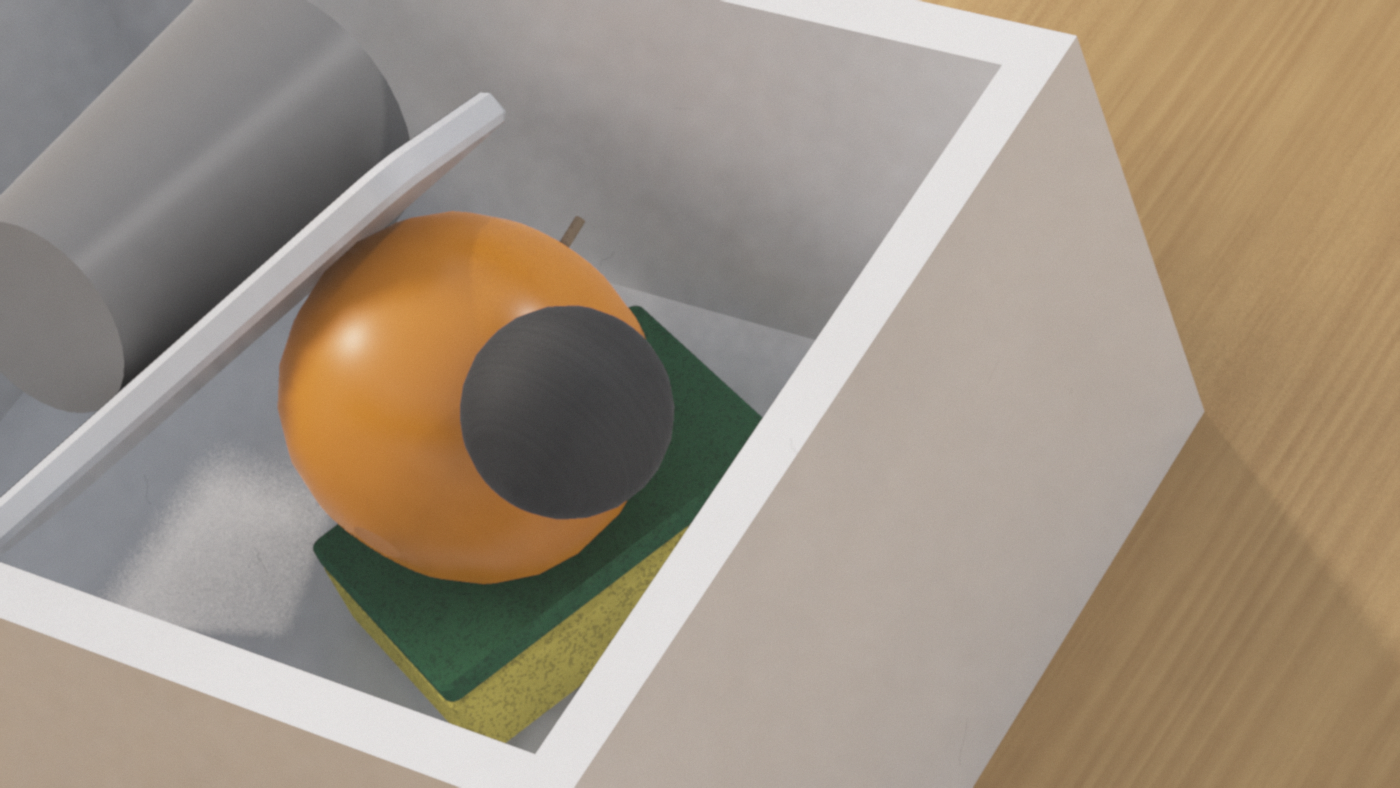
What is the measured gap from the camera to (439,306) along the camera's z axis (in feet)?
2.836

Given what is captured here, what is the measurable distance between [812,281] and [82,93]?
0.202m

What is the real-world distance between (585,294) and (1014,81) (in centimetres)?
10.3

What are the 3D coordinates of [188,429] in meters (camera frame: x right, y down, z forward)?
(-0.124, 0.009, 1.019)

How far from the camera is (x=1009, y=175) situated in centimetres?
83.5

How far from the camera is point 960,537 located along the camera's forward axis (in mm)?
854

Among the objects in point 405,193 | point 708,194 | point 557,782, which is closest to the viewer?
point 557,782

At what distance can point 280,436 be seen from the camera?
39.69 inches

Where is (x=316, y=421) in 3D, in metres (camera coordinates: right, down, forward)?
(-0.080, 0.006, 0.874)

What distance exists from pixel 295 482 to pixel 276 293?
0.133 meters

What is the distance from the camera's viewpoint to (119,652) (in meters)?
0.815

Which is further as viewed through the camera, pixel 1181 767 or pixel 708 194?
pixel 708 194

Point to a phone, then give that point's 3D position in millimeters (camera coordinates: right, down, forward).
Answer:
(243, 317), at (-95, -16, 875)

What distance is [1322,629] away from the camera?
0.882 meters

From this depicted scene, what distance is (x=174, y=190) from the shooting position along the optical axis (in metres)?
0.899

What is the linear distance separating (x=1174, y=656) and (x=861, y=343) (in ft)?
0.410

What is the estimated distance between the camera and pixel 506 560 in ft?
2.892

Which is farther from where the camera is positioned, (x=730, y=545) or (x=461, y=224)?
(x=461, y=224)

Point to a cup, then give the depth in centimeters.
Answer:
(181, 189), 89.9 centimeters
